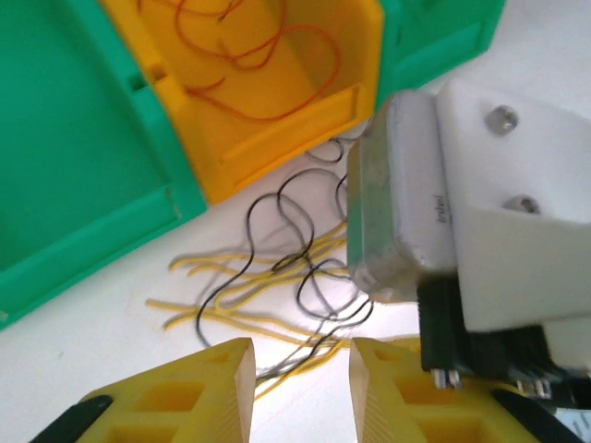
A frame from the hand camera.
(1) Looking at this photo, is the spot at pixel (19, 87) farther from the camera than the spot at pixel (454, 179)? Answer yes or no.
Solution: Yes.
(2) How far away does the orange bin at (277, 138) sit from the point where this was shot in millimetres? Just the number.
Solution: 200
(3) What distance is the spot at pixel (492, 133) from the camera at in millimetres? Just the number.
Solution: 67
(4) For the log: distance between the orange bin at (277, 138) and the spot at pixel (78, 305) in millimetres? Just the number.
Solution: 145
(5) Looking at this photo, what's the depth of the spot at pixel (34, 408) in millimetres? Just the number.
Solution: 191
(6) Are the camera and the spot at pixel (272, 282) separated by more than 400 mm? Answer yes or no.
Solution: No.
